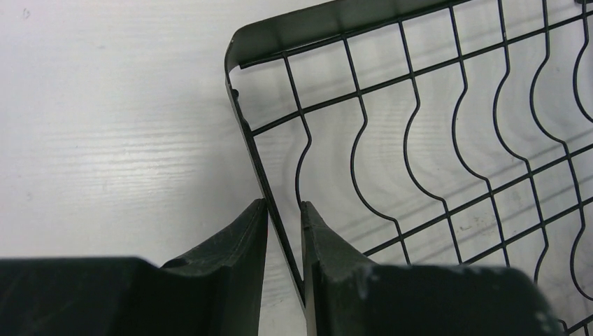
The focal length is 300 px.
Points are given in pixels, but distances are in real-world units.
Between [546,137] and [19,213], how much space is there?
0.347 metres

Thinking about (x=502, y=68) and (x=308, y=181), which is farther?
(x=502, y=68)

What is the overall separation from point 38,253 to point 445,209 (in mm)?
251

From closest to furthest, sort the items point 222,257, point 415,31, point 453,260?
point 222,257 < point 415,31 < point 453,260

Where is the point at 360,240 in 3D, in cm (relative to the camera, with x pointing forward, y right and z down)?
(20.1, 4.4, 4.6)

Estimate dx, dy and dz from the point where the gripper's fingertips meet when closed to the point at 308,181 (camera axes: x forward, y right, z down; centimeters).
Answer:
(4.0, 1.3, -1.1)

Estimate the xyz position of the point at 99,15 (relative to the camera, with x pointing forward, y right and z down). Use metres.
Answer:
(0.156, -0.102, -0.082)

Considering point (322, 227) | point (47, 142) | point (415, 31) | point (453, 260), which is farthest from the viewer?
point (453, 260)

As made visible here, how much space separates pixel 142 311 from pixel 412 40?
214mm

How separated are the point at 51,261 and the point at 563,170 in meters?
0.311

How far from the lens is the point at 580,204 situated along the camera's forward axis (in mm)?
240

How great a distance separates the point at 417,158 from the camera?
20.5 cm

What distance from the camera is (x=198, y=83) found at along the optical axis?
171 millimetres

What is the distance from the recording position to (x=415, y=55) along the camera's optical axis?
0.650 feet

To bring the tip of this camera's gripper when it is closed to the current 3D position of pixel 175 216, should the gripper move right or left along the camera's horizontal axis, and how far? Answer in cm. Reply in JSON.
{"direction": "left", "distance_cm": 6.4}

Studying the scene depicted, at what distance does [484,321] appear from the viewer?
0.030m

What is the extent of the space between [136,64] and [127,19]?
0.023 metres

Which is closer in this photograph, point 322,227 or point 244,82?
point 322,227

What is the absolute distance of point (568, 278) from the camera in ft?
0.805

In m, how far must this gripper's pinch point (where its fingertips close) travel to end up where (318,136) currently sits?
0.059

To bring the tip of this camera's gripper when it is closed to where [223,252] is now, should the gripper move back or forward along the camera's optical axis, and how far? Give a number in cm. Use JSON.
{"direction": "back", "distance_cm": 6.7}

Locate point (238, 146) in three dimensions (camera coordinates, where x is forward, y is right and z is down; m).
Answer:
(0.179, -0.033, -0.015)

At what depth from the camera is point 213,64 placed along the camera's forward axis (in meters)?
0.171

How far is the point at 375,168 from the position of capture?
199 millimetres

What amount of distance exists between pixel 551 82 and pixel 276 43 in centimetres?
21.0

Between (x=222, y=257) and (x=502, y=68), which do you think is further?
(x=502, y=68)

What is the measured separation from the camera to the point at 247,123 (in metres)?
0.176
